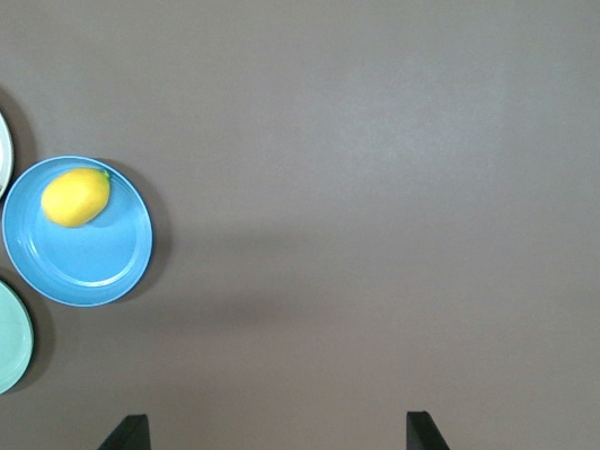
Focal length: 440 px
Should the robot plan a wider path for the blue plate at (84, 266) than for the lemon?
Yes

On which side should I place a label so it stays clear of the lemon, right or left?
Right

Along a one-metre shelf, which could you line up fewer of, end to end: the lemon or the blue plate at (84, 266)?
The blue plate

Is more or less of the blue plate at (84, 266) found on the photo's right half than on its left half?
Less

